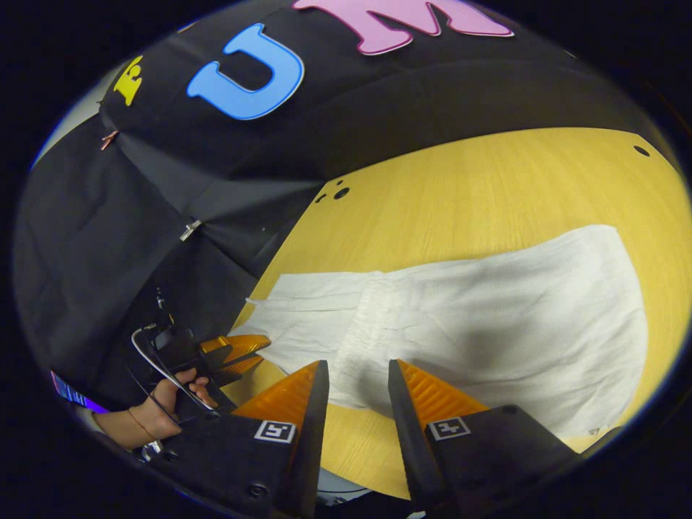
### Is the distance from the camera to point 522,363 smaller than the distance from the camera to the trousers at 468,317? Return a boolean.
true

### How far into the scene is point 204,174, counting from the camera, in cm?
Depth: 71.9cm.

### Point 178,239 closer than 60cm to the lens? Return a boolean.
false

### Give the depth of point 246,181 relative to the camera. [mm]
Depth: 765mm.

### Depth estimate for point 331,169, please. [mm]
Point 331,169 sits about 683mm away.

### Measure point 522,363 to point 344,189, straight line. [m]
Just about 0.659m.

